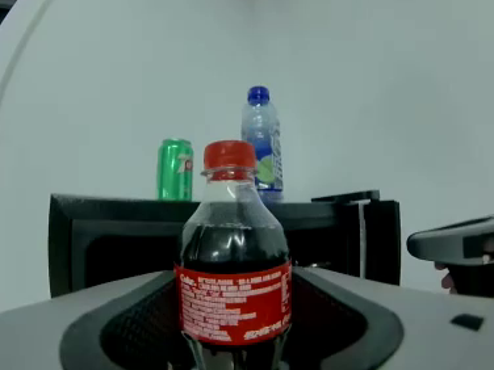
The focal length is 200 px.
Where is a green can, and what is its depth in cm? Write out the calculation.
Location: (175, 172)
Opposite edges: (158, 169), (192, 169)
Size in pixels = 192 - 158 = 34 px
Real size ≈ 5.8 cm
Distance = focal length · real size / size in pixels = 200 · 5.8 / 34 = 34.1 cm
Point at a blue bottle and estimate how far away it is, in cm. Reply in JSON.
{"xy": [259, 123], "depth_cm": 30.9}
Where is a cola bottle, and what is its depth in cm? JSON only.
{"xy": [233, 263], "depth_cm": 8.3}
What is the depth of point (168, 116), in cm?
61.3
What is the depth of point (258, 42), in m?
0.971
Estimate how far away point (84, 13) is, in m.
0.475
